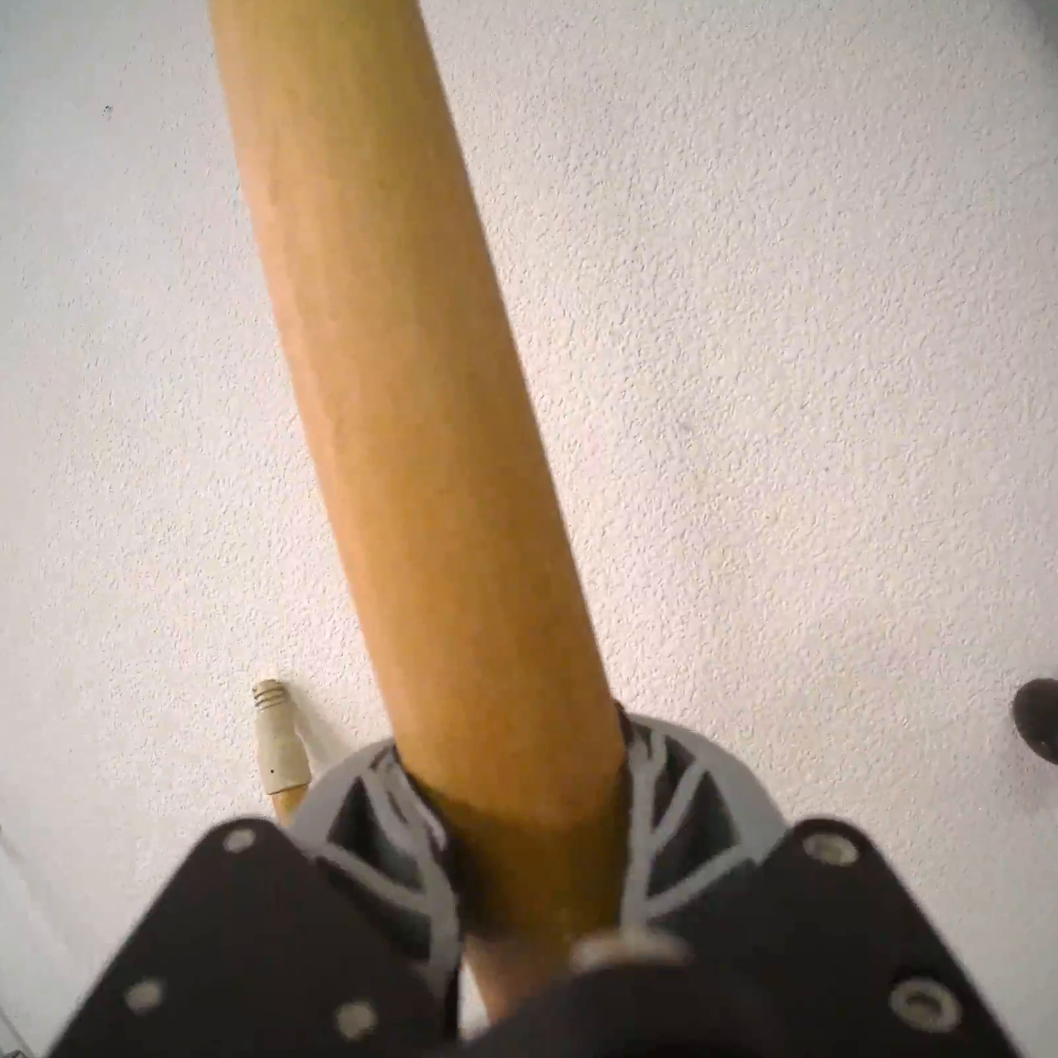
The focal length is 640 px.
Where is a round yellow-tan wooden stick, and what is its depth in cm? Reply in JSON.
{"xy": [377, 265], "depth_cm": 8.1}
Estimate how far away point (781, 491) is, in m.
0.33
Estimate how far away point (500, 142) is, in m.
0.33
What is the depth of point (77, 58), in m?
0.39
